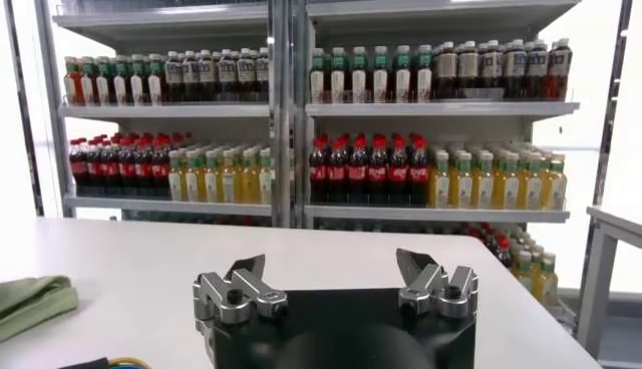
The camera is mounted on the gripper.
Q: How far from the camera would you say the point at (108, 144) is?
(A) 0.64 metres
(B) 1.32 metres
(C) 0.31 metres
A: B
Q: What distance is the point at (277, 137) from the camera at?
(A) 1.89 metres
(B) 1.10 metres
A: B
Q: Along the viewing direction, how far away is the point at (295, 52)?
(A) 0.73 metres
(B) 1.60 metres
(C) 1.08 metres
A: C
